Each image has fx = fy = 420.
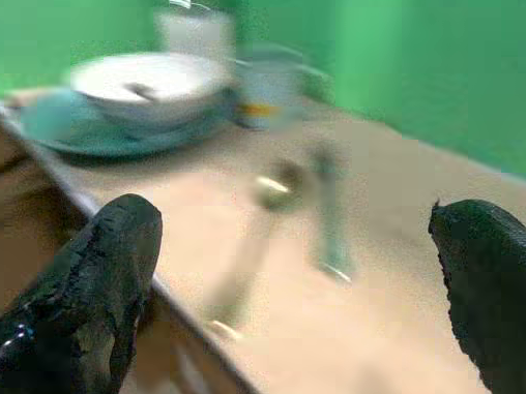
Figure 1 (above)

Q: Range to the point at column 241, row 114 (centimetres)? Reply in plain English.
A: The point at column 241, row 114 lies at roughly 46.5 cm from the camera.
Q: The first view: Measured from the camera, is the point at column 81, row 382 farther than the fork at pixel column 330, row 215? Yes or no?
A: No
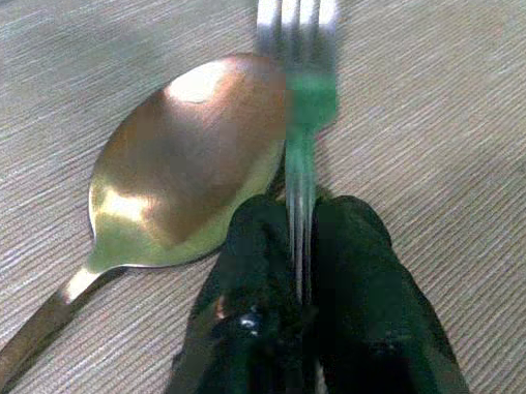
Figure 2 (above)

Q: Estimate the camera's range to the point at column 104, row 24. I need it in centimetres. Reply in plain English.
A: The distance between the lens and the point at column 104, row 24 is 13.6 cm.
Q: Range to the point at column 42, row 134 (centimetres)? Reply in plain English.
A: From where the picture was taken, the point at column 42, row 134 is about 11.7 cm away.
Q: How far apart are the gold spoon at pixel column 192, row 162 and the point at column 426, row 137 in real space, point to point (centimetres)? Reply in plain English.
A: The gold spoon at pixel column 192, row 162 and the point at column 426, row 137 sit about 6.9 cm from each other.
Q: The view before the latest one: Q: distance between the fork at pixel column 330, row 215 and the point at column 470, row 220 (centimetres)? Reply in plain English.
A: The distance separating the fork at pixel column 330, row 215 and the point at column 470, row 220 is roughly 25.2 cm.
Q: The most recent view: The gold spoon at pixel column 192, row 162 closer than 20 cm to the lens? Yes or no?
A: Yes
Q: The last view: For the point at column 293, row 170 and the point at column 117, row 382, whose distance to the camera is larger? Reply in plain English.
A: Of the two, the point at column 293, row 170 and the point at column 117, row 382, the farther is the point at column 293, row 170.
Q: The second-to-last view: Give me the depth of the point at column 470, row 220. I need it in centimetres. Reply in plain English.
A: The camera sees the point at column 470, row 220 at a depth of 8.5 cm.
